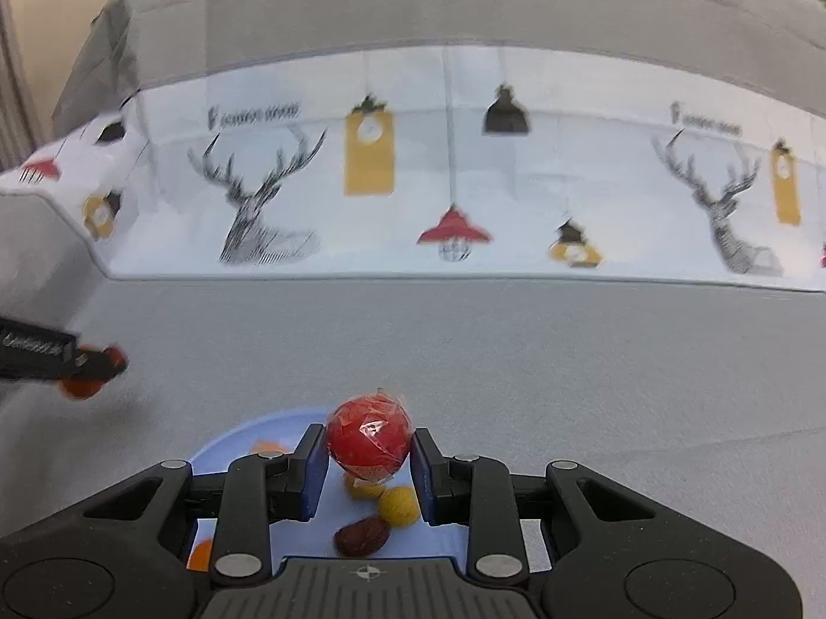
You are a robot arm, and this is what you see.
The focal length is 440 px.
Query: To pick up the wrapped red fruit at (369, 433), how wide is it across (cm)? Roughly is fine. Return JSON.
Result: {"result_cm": 3}
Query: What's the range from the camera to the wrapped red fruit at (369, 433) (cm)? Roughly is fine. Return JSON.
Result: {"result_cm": 13}
